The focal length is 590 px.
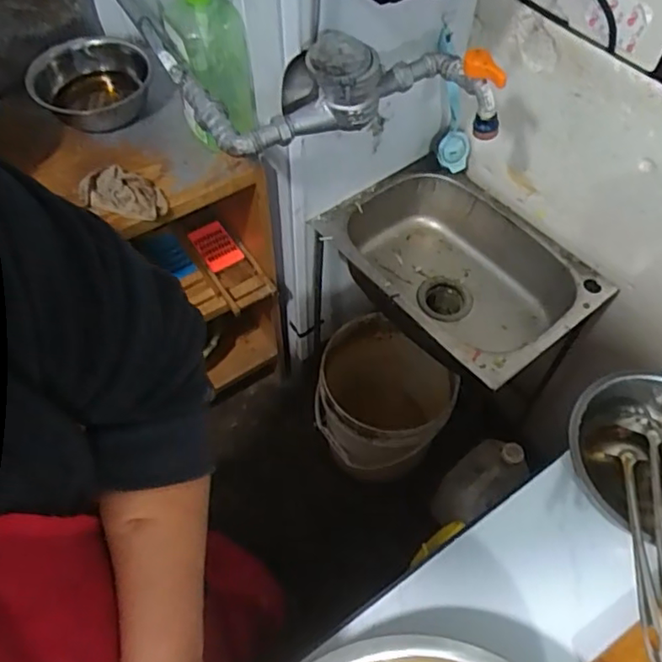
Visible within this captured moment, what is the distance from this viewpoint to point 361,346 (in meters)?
1.411

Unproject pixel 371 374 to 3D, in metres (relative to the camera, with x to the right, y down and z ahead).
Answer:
(0.099, 0.107, 1.451)

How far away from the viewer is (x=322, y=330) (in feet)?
4.755

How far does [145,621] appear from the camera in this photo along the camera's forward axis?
0.382m

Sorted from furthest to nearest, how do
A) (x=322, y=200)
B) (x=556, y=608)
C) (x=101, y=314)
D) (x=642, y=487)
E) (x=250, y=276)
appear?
(x=250, y=276)
(x=322, y=200)
(x=642, y=487)
(x=556, y=608)
(x=101, y=314)

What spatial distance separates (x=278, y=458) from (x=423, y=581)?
3.131ft

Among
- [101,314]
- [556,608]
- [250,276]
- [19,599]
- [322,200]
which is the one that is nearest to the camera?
[19,599]

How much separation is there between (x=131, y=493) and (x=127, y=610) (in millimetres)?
74

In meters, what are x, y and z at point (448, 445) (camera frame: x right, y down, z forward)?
(0.284, 0.278, 1.421)

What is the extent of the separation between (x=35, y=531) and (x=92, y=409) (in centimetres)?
7.6

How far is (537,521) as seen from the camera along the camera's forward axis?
67.2 centimetres

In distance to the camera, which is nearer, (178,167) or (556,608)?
(556,608)

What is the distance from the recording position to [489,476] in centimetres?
123.1

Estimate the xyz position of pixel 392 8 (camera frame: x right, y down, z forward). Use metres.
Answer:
(0.085, -0.444, 0.808)

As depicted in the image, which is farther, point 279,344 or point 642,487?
point 279,344

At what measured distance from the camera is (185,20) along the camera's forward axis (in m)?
0.822

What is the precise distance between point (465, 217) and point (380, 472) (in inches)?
26.83

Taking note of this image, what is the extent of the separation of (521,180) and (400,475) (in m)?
0.762

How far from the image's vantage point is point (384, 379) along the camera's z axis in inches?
57.39

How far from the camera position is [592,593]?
0.635 m

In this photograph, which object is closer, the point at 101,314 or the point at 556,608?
the point at 101,314

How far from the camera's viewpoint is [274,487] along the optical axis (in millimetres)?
1542

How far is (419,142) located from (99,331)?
943mm
